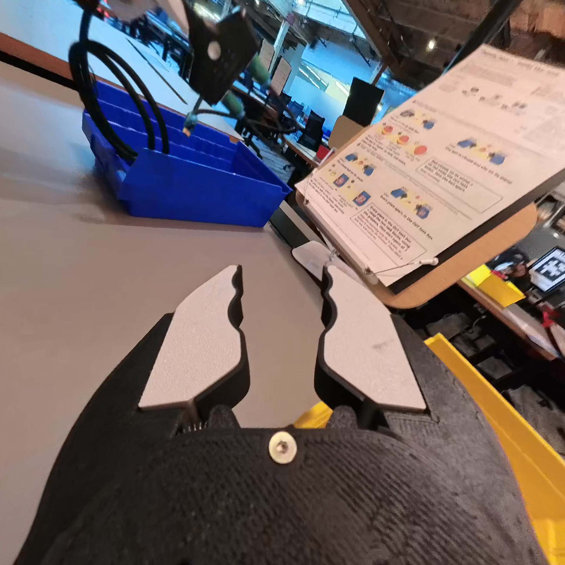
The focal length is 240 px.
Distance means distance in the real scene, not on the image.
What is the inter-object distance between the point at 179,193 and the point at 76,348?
24.0 centimetres

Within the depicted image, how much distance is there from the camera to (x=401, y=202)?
390 millimetres

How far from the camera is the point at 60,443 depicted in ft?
0.494

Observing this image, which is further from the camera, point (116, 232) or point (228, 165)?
point (228, 165)

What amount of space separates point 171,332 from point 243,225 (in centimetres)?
42.9

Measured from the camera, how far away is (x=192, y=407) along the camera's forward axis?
6.2 cm

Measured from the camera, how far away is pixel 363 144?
0.464m

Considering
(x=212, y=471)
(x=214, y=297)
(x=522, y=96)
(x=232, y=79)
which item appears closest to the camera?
(x=212, y=471)

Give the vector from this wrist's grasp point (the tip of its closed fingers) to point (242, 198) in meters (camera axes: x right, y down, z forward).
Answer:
(-0.072, -0.142, 0.276)

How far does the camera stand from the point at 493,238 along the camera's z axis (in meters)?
0.321

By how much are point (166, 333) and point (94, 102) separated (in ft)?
1.052

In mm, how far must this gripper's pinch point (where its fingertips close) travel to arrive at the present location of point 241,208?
334

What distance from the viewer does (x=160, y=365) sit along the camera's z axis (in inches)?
2.82

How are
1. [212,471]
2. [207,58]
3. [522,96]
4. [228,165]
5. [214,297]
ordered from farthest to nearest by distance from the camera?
[228,165] → [522,96] → [207,58] → [214,297] → [212,471]

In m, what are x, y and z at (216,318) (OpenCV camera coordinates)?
(-0.025, 0.013, 0.089)

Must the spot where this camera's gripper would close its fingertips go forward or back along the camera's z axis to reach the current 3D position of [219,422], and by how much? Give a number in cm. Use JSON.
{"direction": "back", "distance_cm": 8.7}

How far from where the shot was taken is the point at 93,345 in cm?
19.9

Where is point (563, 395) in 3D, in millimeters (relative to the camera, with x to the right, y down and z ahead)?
(1705, 684, 1436)

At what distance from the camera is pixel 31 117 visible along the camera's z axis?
0.383m

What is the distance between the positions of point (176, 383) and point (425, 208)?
42.1 centimetres

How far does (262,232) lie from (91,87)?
0.325 m

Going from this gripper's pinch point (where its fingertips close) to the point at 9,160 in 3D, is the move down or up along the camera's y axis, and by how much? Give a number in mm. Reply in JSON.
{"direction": "up", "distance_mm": 143}

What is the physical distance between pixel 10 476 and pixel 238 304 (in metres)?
0.167

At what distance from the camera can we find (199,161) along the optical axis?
529mm

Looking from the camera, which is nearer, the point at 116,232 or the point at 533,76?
the point at 116,232

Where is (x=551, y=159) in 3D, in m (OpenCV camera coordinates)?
(0.370, -0.169, 0.325)
